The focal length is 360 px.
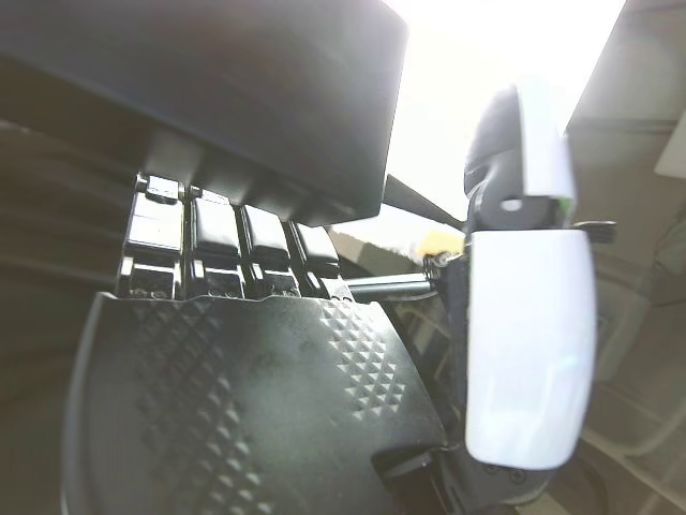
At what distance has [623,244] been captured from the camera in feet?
5.502

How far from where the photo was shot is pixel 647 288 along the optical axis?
5.365ft

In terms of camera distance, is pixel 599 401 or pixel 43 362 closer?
pixel 43 362

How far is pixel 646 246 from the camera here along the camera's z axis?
1.620 meters

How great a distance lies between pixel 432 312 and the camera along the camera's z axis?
8.607 feet

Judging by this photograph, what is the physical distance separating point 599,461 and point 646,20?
2089 mm

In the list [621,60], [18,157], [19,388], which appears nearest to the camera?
[19,388]

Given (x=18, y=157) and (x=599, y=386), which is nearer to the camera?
(x=18, y=157)

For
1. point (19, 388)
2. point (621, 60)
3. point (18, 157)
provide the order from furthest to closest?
1. point (621, 60)
2. point (18, 157)
3. point (19, 388)

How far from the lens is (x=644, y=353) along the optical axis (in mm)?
1668

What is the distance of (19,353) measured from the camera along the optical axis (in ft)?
1.592

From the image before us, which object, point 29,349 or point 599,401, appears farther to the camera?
point 599,401

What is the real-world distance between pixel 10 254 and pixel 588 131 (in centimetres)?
221.0

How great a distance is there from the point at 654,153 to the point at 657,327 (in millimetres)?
800

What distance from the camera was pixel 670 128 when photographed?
1.524 meters

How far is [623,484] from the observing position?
1.689 meters

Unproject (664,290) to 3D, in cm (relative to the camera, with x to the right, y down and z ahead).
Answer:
(142.9, 3.2, 160.4)

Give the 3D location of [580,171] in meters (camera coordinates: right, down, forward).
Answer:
(1.145, -0.567, 1.780)

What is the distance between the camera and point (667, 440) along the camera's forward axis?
5.307 feet

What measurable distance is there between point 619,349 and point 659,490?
68.9cm

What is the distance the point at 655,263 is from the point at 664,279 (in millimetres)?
82

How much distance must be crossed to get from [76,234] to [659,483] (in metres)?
2.431

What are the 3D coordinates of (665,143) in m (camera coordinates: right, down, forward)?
(1.389, -0.625, 1.542)
